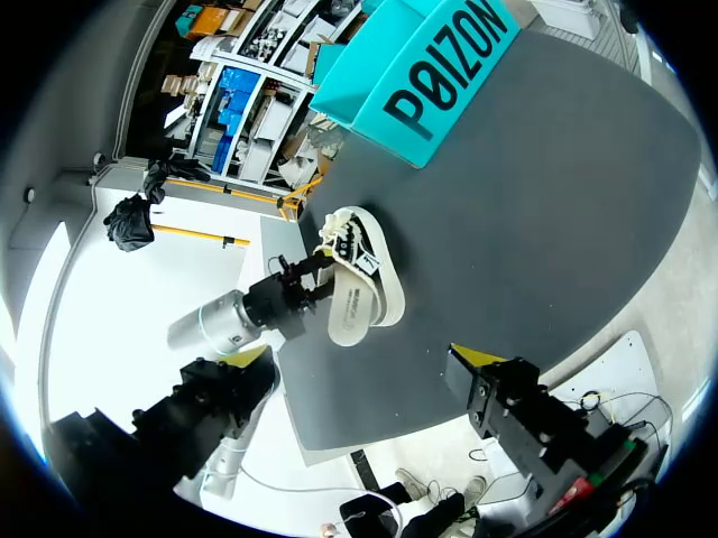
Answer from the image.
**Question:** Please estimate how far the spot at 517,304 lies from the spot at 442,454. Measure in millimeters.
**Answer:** 1263

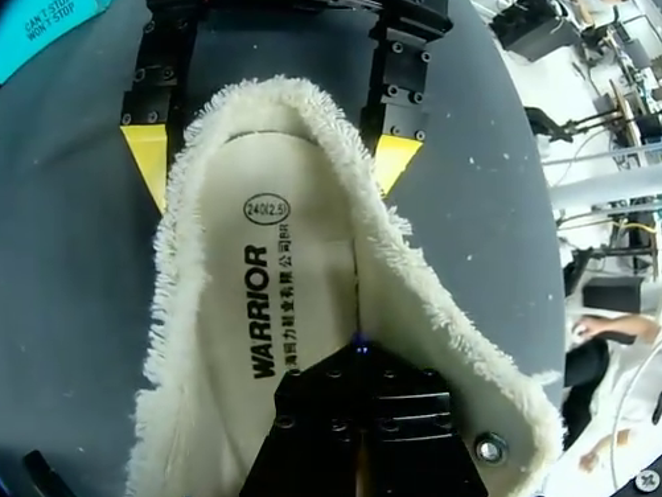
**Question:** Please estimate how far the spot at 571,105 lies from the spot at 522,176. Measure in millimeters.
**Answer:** 3016

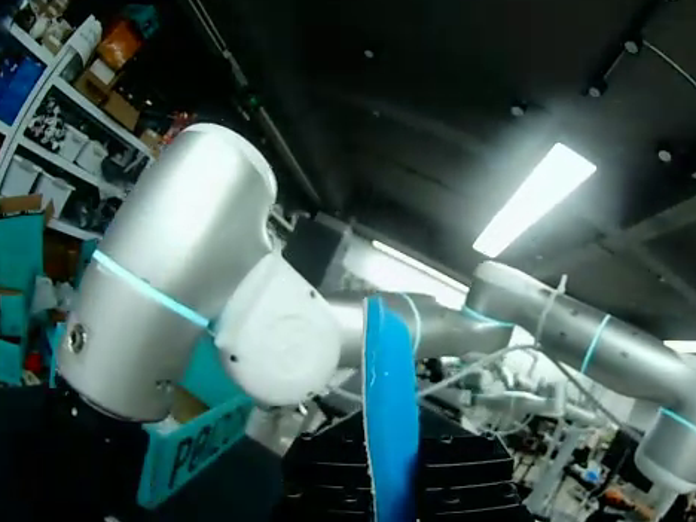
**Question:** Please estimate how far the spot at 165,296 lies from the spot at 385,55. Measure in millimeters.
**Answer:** 2798

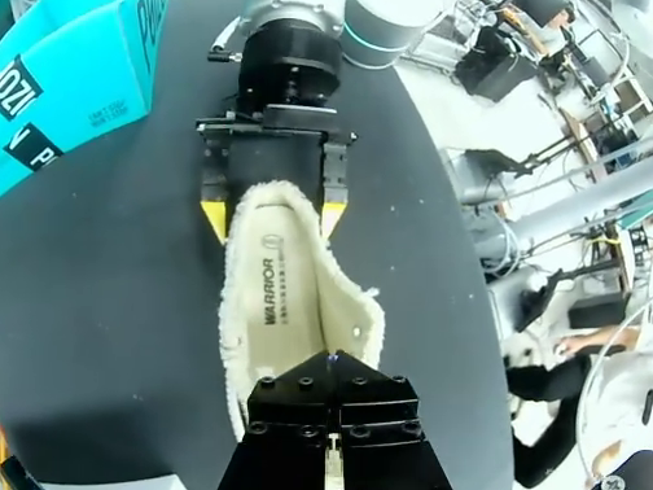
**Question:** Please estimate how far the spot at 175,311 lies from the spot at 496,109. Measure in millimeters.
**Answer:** 2725

